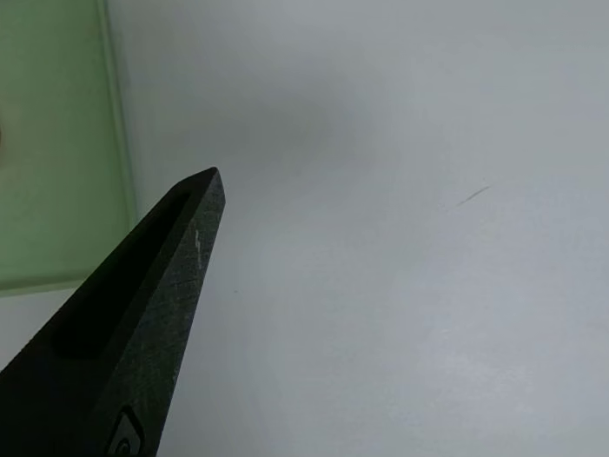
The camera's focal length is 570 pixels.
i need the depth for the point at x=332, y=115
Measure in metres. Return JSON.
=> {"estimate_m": 0.337}
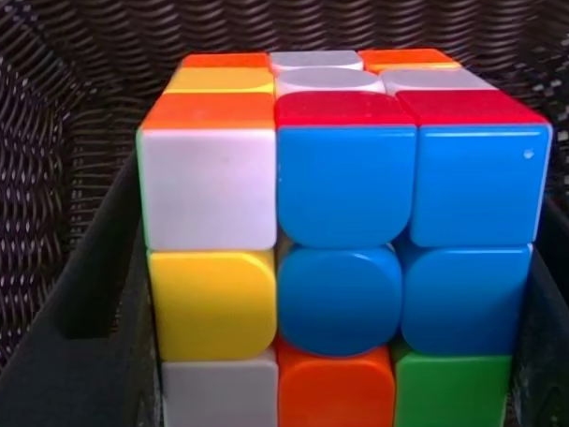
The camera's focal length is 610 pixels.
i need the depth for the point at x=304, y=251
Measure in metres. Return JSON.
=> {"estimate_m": 0.095}
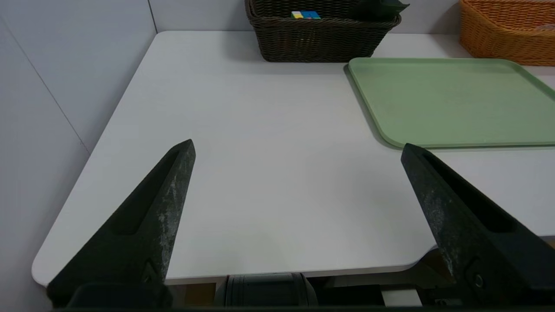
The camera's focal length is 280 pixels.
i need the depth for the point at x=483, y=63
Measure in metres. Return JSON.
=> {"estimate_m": 0.600}
